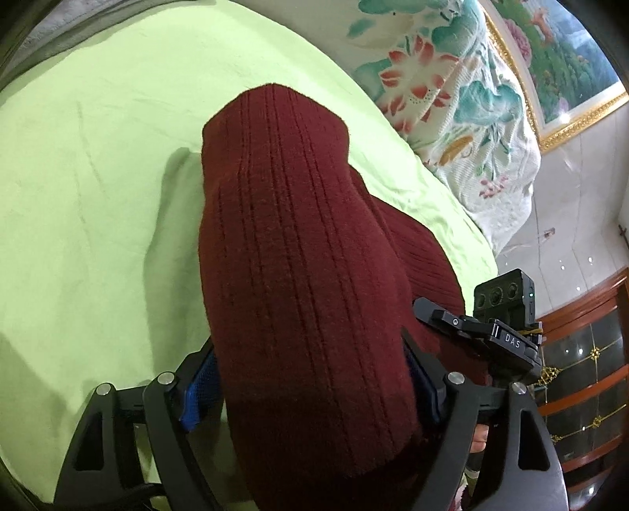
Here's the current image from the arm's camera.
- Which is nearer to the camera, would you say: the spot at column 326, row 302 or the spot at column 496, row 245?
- The spot at column 326, row 302
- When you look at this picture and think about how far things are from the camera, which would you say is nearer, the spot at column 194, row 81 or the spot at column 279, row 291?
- The spot at column 279, row 291
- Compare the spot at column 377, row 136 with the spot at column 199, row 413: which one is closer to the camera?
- The spot at column 199, row 413
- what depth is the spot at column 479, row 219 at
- 68.0 centimeters
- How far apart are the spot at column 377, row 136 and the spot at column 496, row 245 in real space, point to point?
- 81.1 centimeters
